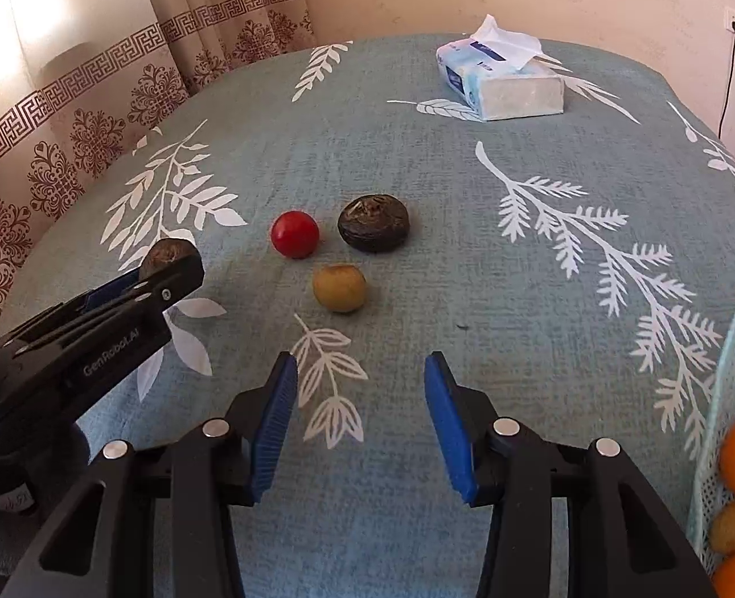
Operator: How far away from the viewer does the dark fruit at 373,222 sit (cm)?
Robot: Close to 19.4 centimeters.
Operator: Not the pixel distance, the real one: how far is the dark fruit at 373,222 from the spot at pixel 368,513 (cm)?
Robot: Somewhere around 14.8 centimeters.
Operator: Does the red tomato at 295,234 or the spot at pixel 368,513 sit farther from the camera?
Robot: The more distant is the red tomato at 295,234.
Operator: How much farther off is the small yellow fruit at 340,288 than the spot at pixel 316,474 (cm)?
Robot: Estimated 3.6 centimeters.
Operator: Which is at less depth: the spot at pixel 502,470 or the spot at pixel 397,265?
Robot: Looks like the spot at pixel 502,470.
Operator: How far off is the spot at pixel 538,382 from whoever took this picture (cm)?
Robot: Its depth is about 14.1 centimeters.
